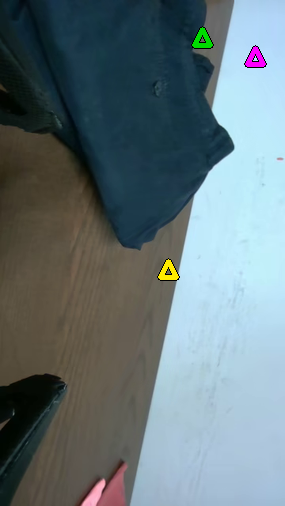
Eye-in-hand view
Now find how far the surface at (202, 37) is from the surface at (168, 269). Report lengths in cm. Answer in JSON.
{"result_cm": 45.2}
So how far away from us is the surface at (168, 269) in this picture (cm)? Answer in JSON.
{"result_cm": 56.8}
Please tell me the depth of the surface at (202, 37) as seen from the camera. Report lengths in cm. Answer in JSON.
{"result_cm": 47.6}
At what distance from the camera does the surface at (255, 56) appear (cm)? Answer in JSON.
{"result_cm": 54.0}
